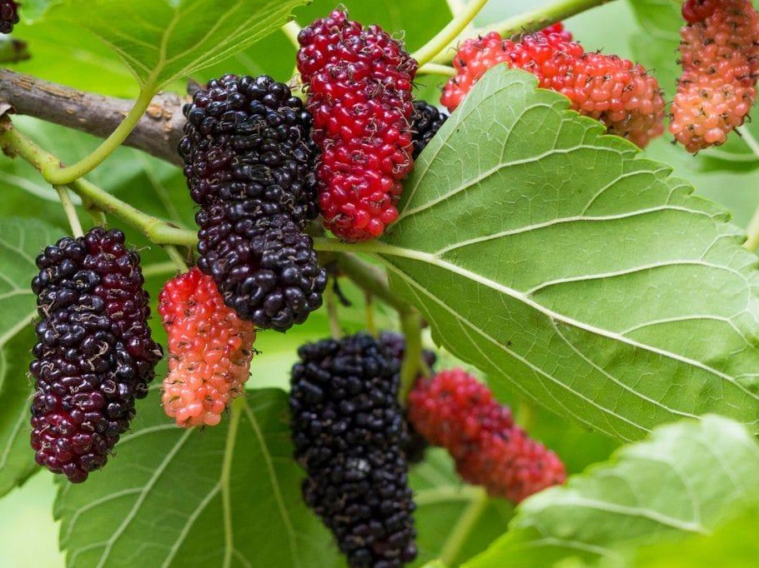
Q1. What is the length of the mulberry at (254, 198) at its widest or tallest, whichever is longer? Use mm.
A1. 27 millimetres.

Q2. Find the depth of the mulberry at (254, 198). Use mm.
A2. 174 millimetres.

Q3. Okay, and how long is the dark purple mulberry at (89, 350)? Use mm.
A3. 27 millimetres.

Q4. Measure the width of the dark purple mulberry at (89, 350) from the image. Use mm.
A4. 13 millimetres.

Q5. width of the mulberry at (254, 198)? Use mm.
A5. 13 millimetres.

